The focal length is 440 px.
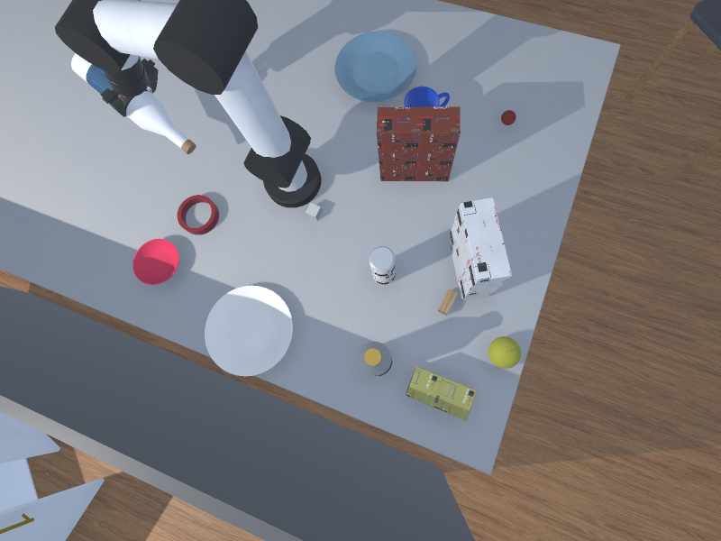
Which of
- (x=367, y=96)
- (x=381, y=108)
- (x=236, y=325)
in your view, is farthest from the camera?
(x=367, y=96)

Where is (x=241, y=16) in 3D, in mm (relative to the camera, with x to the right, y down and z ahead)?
(-166, -353, 608)

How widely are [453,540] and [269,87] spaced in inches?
44.13

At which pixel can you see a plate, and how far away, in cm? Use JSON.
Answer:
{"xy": [248, 330], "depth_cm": 99.3}

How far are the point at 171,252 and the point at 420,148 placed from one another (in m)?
0.63

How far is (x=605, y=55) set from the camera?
1.09 meters

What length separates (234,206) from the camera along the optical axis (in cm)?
107.6

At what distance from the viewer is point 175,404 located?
39.45 inches

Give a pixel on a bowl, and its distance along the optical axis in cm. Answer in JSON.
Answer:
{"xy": [156, 261], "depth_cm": 105.4}

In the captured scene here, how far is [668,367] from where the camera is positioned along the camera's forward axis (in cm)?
160.4

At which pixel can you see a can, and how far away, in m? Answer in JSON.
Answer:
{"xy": [382, 264], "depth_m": 0.869}

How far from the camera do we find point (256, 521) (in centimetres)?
58.3

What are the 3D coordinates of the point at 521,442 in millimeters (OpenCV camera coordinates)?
(584, 623, 1585)

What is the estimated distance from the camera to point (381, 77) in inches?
44.25

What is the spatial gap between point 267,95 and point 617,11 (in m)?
2.01

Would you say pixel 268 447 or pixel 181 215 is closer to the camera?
pixel 268 447

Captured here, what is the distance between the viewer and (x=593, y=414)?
1.59m

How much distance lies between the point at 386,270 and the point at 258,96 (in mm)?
391

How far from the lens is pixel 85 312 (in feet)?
6.08

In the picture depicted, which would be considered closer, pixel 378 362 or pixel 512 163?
pixel 378 362

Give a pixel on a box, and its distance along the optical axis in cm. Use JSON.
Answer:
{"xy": [417, 142], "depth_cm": 88.0}
